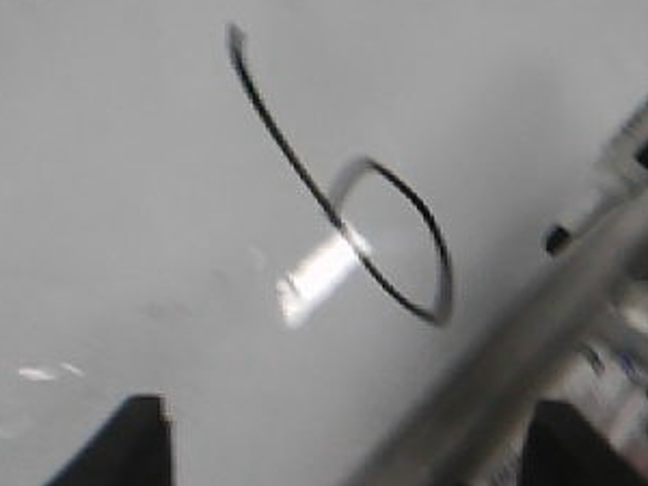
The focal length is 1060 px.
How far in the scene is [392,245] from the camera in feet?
1.072

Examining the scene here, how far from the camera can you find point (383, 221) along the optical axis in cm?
32.8

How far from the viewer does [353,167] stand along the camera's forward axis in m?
0.326

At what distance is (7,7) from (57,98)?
2.7cm

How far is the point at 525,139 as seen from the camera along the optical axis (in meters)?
0.372

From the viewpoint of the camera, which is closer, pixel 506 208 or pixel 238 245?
pixel 238 245

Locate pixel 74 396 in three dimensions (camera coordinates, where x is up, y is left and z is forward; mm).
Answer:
(-37, 60, 261)

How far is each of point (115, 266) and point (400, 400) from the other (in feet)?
0.309

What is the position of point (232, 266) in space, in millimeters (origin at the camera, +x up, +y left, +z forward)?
(-6, 25, 293)

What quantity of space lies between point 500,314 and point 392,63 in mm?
89

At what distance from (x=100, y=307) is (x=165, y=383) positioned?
1.00 inches

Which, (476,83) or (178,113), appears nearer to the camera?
(178,113)

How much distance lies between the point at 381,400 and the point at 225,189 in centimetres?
7.6

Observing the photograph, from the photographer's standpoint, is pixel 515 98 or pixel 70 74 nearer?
pixel 70 74

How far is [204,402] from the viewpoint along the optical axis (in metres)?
0.279

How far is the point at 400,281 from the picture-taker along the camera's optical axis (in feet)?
1.068

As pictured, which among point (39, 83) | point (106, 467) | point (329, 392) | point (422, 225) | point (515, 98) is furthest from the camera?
point (515, 98)

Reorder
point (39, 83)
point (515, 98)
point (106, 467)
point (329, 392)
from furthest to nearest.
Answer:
point (515, 98)
point (329, 392)
point (39, 83)
point (106, 467)

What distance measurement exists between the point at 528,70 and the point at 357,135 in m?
0.087

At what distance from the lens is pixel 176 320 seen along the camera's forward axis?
0.919ft

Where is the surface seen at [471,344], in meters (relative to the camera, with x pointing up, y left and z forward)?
(-0.032, -0.046, 0.335)

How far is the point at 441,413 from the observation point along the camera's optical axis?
1.047 ft

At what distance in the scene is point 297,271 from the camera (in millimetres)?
305
